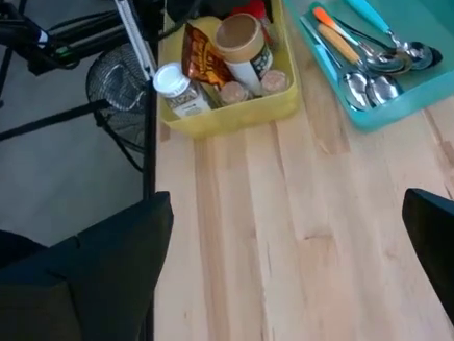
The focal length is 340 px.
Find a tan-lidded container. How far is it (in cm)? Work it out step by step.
Pixel: (240, 42)
Edge pixels: (229, 17), (260, 78)
Size in pixels = √((260 − 229)² + (78 − 17)²) = 68 px
Physical size ≈ 8.2 cm
Distance = focal length × physical size ÷ size in pixels = 340 × 8.2 ÷ 68 = 41.0 cm
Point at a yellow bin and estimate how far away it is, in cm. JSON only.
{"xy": [230, 118], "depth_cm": 44.7}
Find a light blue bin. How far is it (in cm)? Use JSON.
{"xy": [434, 14], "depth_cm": 45.9}
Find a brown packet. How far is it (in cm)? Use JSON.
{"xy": [202, 64], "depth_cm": 43.2}
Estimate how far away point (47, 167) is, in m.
1.760
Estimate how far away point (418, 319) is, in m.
0.329
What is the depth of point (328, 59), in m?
0.474
